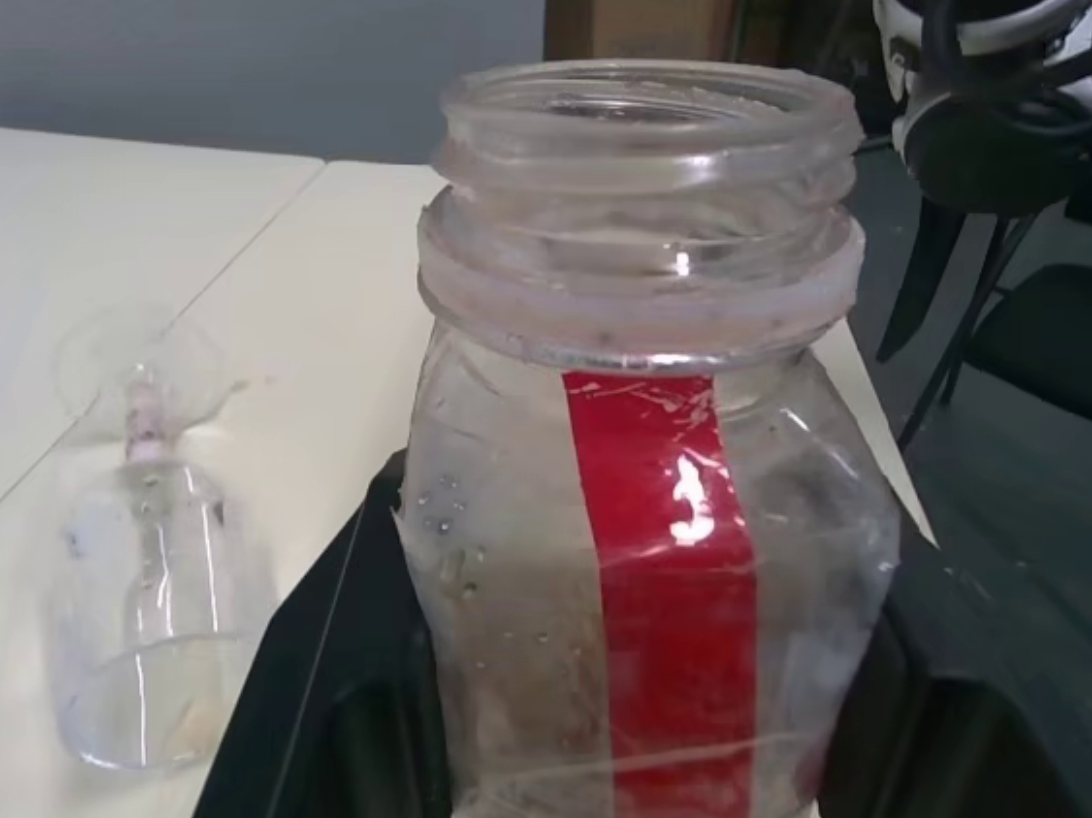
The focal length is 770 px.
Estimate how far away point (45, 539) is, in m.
0.28
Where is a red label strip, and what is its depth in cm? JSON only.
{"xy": [674, 545], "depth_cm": 5.8}
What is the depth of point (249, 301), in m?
0.43
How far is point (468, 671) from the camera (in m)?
0.06
